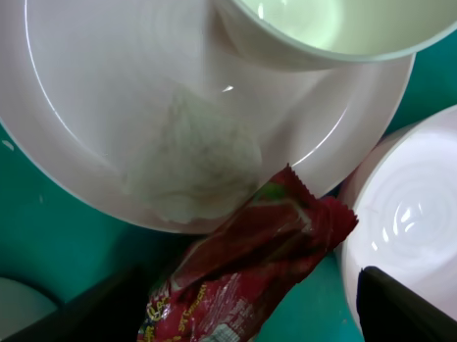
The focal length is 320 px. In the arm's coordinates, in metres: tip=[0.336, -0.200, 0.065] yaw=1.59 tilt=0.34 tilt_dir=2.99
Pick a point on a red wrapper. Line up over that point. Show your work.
Red wrapper: at (212, 304)
Going straight down, the gripper lands at: (247, 242)
Error right in the picture: about -0.015 m
Error up in the picture: about -0.031 m
Picture right, in the arm's axes = (cos(yaw), sin(yaw)) = (cos(1.59), sin(1.59)) = (-0.019, 1.000)
Picture up, in the arm's axes = (-sin(yaw), cos(yaw)) = (-1.000, -0.019)
Move = error right * picture right + error up * picture up = -0.015 * (-0.019, 1.000) + (-0.031) * (-1.000, -0.019) = (0.031, -0.014) m
Target = tip + move = (0.336, -0.200) + (0.031, -0.014) = (0.367, -0.214) m
Length of the move = sqrt(0.031^2 + (-0.014)^2) = 0.034 m
Already lined up (within 0.02 m)? 0.034 >= 0.02, so no
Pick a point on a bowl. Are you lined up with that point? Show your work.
Bowl: at (297, 28)
Going straight down, the gripper lands at: (247, 242)
Error right in the picture: about 0.024 m
Error up in the picture: about 0.092 m
Picture right, in the arm's axes = (cos(yaw), sin(yaw)) = (cos(1.59), sin(1.59)) = (-0.019, 1.000)
Picture up, in the arm's axes = (-sin(yaw), cos(yaw)) = (-1.000, -0.019)
Move = error right * picture right + error up * picture up = 0.024 * (-0.019, 1.000) + 0.092 * (-1.000, -0.019) = (-0.092, 0.022) m
Target = tip + move = (0.336, -0.200) + (-0.092, 0.022) = (0.244, -0.178) m
Length of the move = sqrt((-0.092)^2 + 0.022^2) = 0.095 m
Lined up (within 0.02 m)? 0.095 >= 0.02, so no
